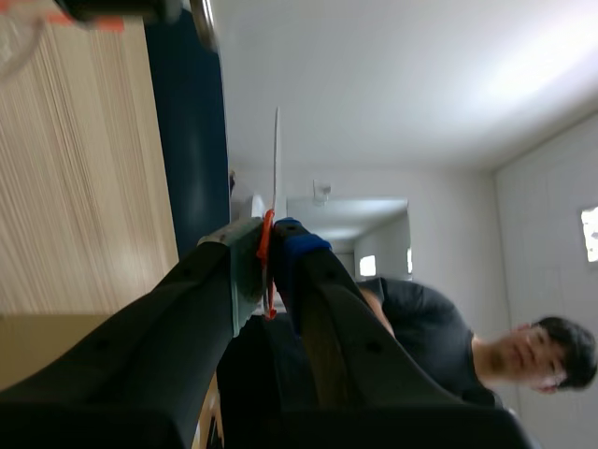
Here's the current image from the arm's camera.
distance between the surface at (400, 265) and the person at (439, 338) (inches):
77.2
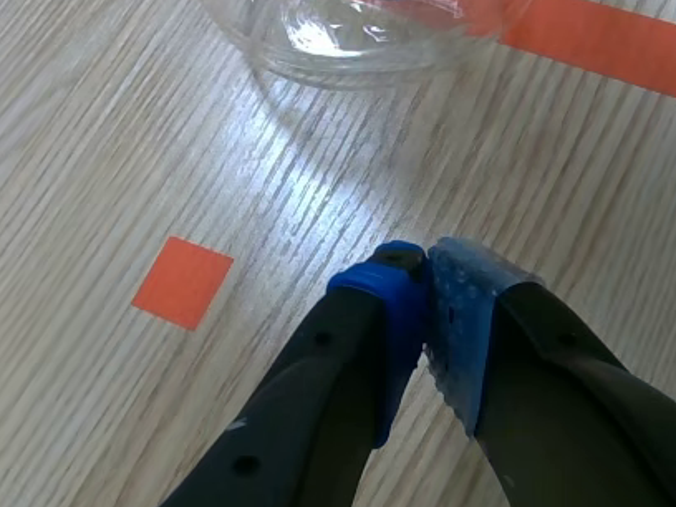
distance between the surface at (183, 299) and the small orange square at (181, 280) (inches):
0.2
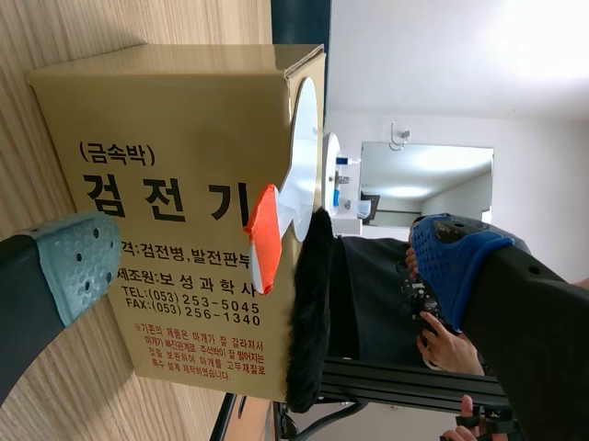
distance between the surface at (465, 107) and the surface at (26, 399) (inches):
108.6
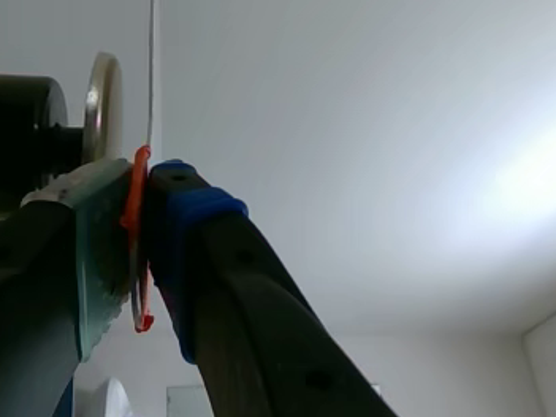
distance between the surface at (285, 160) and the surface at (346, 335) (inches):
56.5
